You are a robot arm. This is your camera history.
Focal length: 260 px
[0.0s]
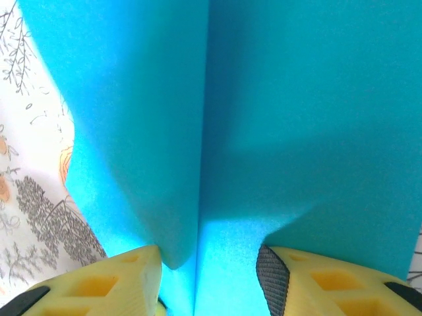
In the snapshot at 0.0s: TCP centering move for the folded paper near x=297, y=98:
0.8 inches to the right, 2.3 inches up.
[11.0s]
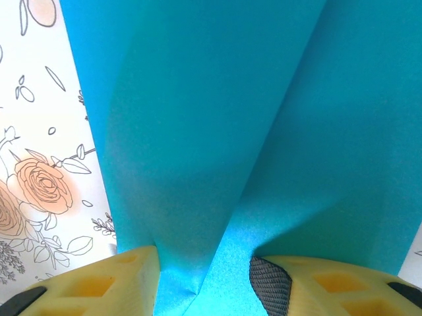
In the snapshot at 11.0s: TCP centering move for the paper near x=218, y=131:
0.0 inches to the right, 1.9 inches up.
